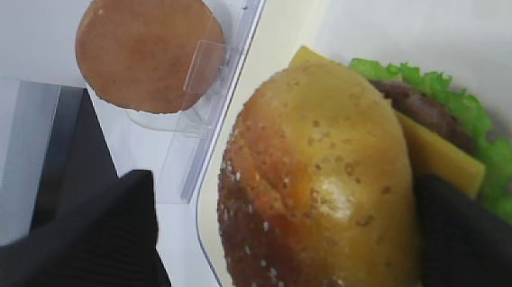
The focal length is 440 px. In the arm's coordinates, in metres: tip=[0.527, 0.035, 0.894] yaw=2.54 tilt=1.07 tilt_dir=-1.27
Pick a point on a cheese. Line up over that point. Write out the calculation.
Cheese: at (435, 156)
Where the gripper would land: (289, 194)
Error right in the picture ≈ 0.026 m
Error up in the picture ≈ 0.010 m
Picture right, in the arm's axes = (cos(yaw), sin(yaw)) = (cos(2.54), sin(2.54)) = (-0.824, 0.566)
Picture up, in the arm's axes = (-sin(yaw), cos(yaw)) = (-0.566, -0.824)
Move = error right × picture right + error up × picture up = 0.026 × (-0.824, 0.566) + 0.010 × (-0.566, -0.824) = (-0.027, 0.006) m
Target = tip + move = (0.527, 0.035) + (-0.027, 0.006) = (0.500, 0.041) m
Length of the move = √((-0.027)² + 0.006²) = 0.028 m
Lined up before moving (within 0.02 m)? 0.028 ≥ 0.02, so no
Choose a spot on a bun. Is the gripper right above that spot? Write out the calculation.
Bun: at (317, 220)
Where the gripper would land: (289, 194)
Error right in the picture ≈ 0.021 m
Error up in the picture ≈ -0.006 m
Picture right, in the arm's axes = (cos(yaw), sin(yaw)) = (cos(2.54), sin(2.54)) = (-0.824, 0.566)
Picture up, in the arm's axes = (-sin(yaw), cos(yaw)) = (-0.566, -0.824)
Move = error right × picture right + error up × picture up = 0.021 × (-0.824, 0.566) + (-0.006) × (-0.566, -0.824) = (-0.014, 0.017) m
Target = tip + move = (0.527, 0.035) + (-0.014, 0.017) = (0.513, 0.052) m
Length of the move = √((-0.014)² + 0.017²) = 0.022 m
Lined up (within 0.02 m)? 0.022 ≥ 0.02, so no
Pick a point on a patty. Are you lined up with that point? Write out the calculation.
Patty: at (413, 103)
Where the gripper would land: (289, 194)
Error right in the picture ≈ 0.016 m
Error up in the picture ≈ 0.027 m
Picture right, in the arm's axes = (cos(yaw), sin(yaw)) = (cos(2.54), sin(2.54)) = (-0.824, 0.566)
Picture up, in the arm's axes = (-sin(yaw), cos(yaw)) = (-0.566, -0.824)
Move = error right × picture right + error up × picture up = 0.016 × (-0.824, 0.566) + 0.027 × (-0.566, -0.824) = (-0.028, -0.013) m
Target = tip + move = (0.527, 0.035) + (-0.028, -0.013) = (0.499, 0.022) m
Length of the move = √((-0.028)² + (-0.013)²) = 0.031 m
Lined up (within 0.02 m)? 0.031 ≥ 0.02, so no
